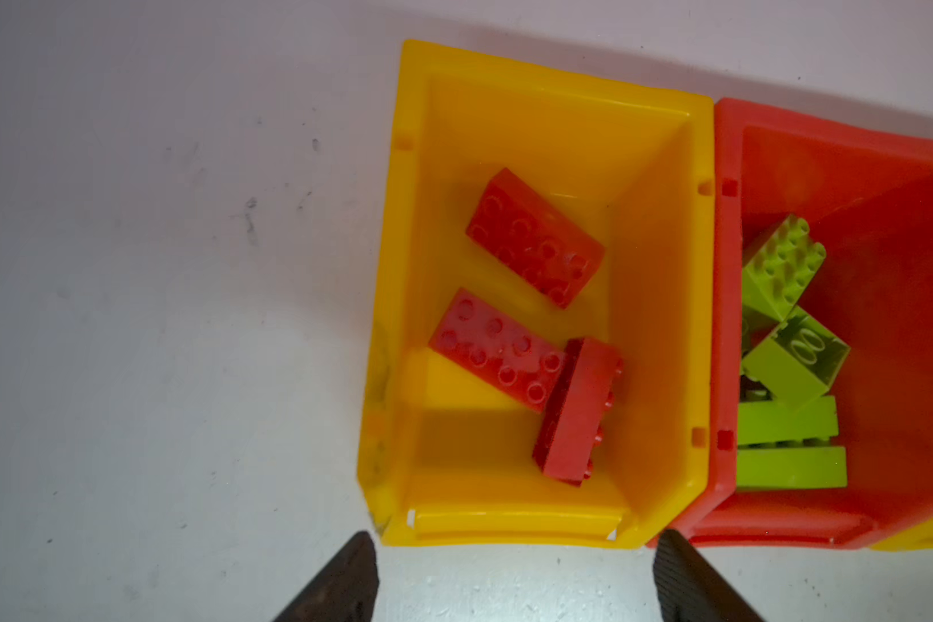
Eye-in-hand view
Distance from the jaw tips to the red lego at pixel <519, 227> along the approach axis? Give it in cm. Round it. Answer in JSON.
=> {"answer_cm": 13}
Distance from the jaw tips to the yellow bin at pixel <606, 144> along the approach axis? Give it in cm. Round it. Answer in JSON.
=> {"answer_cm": 12}
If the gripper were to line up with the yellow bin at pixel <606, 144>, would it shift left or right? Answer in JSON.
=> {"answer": "right"}
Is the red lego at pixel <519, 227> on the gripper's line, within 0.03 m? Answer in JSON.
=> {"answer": false}
